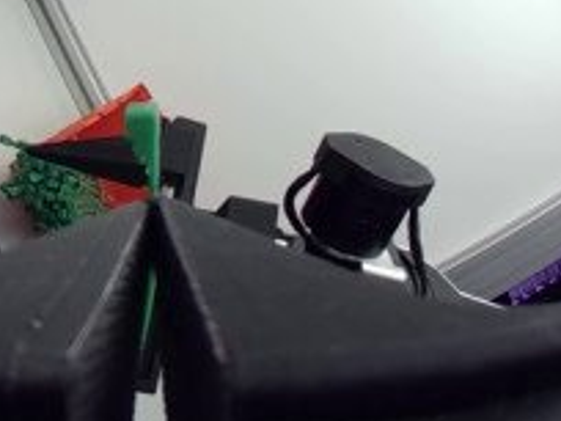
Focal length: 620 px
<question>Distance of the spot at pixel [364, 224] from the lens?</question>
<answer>approx. 12.7 in</answer>
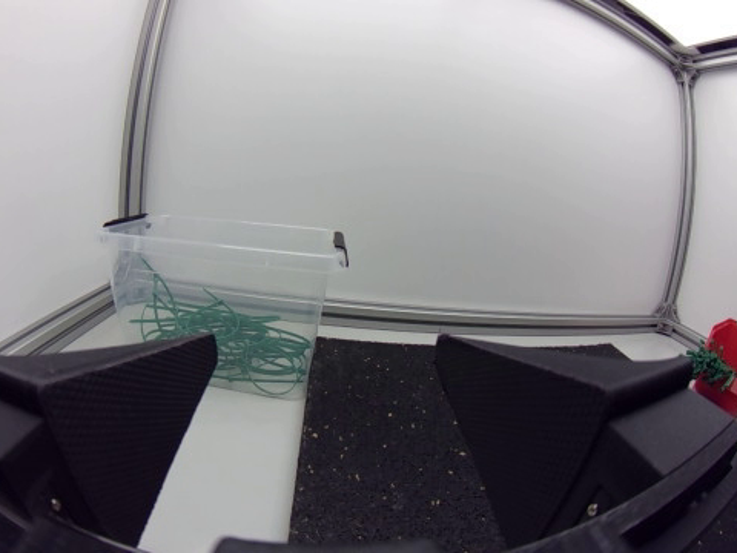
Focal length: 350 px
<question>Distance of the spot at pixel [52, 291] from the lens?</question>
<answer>approx. 13.6 in</answer>
